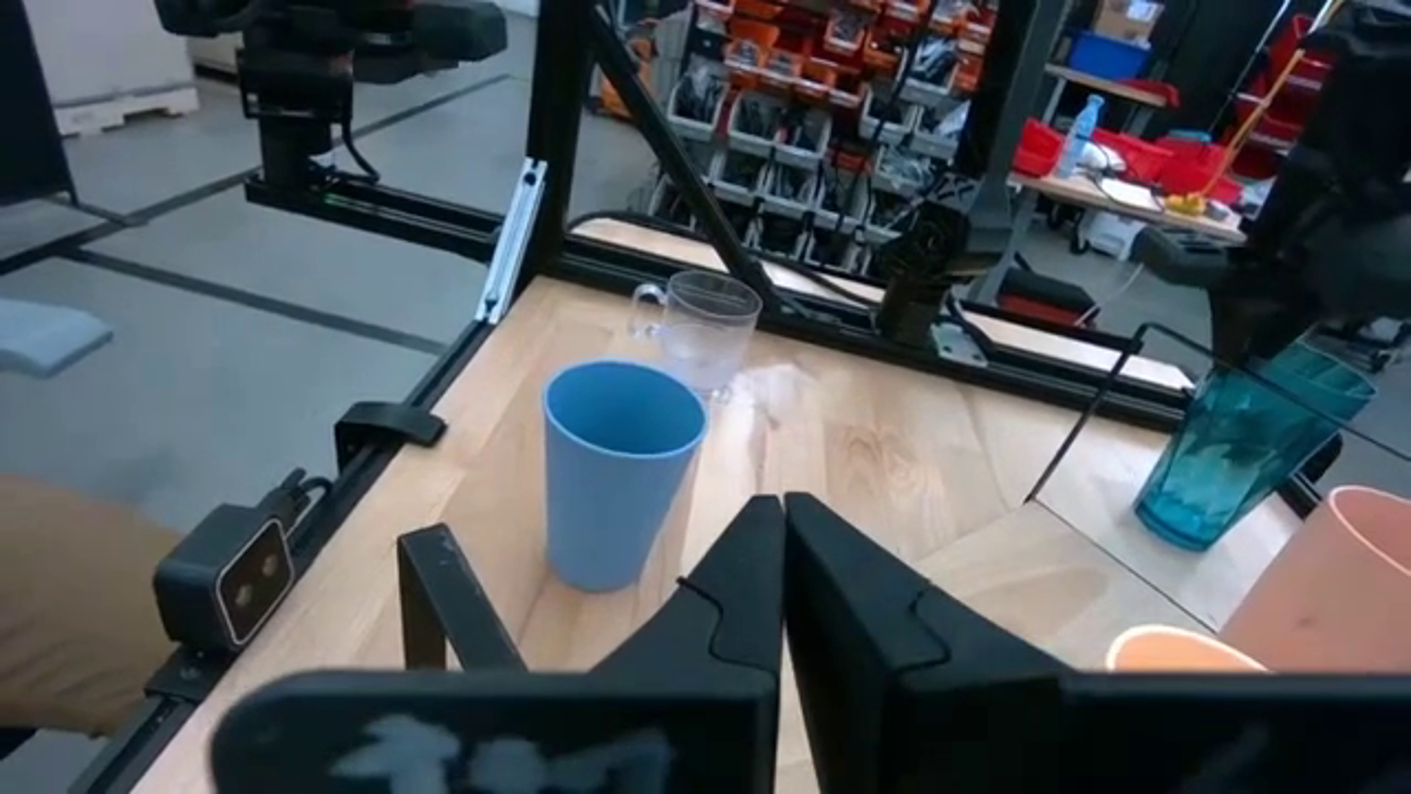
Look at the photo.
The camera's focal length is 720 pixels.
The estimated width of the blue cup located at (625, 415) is 6.6 cm.
